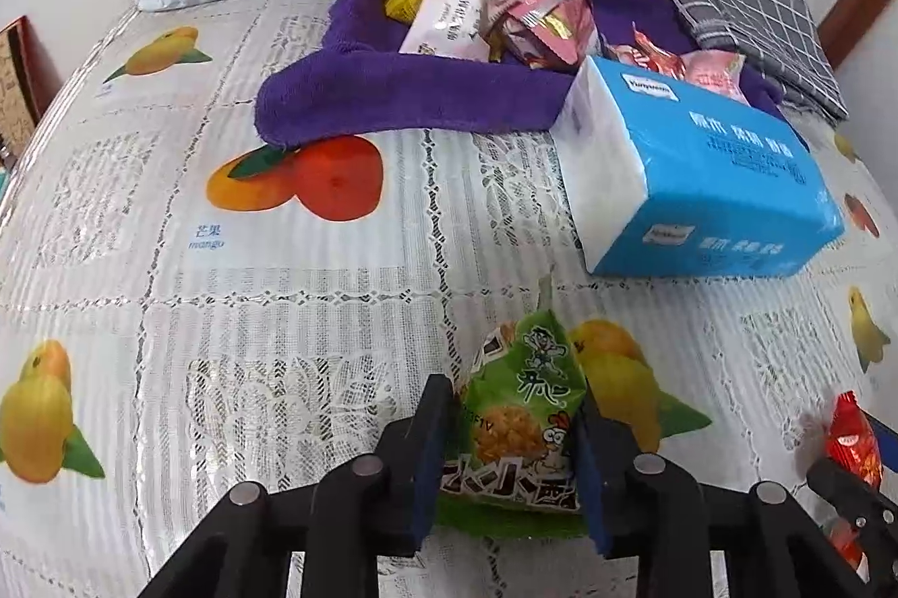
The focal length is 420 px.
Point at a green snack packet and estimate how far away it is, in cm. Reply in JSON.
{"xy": [522, 392], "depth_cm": 10.0}
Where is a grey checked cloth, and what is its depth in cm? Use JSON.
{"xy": [735, 6], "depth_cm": 35.0}
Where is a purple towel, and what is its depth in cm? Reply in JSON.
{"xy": [353, 85], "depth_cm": 16.4}
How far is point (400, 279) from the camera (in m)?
0.155
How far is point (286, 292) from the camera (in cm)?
13.8
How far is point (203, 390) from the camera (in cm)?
11.2
